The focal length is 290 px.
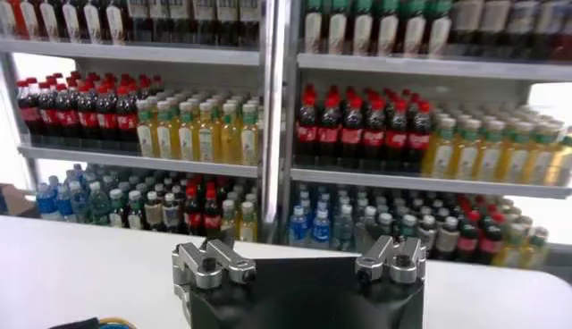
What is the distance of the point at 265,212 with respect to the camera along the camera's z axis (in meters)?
0.888

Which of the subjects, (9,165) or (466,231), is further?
(9,165)

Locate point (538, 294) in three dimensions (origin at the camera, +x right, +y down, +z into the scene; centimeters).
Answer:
(33.5, 17.3, 39.1)

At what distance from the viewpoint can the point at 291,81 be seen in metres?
0.877

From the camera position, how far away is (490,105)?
112.8cm

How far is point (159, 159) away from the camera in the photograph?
1001 millimetres

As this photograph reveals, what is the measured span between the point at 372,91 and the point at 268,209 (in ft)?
1.923

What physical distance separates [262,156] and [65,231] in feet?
1.621

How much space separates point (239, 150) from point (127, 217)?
1.695 ft

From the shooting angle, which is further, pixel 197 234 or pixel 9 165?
pixel 9 165

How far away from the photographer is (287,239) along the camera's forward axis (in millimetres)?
1062

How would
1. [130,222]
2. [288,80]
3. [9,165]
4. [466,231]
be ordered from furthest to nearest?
1. [9,165]
2. [130,222]
3. [466,231]
4. [288,80]

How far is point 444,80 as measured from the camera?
1.172 m

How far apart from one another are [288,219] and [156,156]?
51.9 cm

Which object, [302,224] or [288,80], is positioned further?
[302,224]

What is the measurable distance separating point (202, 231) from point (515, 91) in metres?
1.352

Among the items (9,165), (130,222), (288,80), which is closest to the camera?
(288,80)

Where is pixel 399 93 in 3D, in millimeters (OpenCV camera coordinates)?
(446, -293, 1185)

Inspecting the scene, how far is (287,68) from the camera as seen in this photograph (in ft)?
2.757

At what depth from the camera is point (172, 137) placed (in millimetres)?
997

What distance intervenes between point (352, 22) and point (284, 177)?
1.712 ft

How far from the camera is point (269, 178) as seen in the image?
0.855 meters

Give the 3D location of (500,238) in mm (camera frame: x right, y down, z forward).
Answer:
(688, 236, 946)
